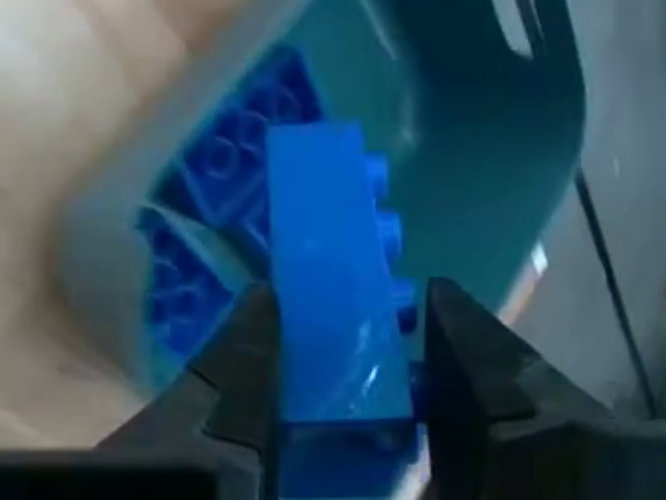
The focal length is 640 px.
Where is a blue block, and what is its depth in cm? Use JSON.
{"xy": [348, 386], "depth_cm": 8.5}
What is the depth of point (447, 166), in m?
0.29
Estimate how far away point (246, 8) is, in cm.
23.6
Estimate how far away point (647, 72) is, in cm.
300.2
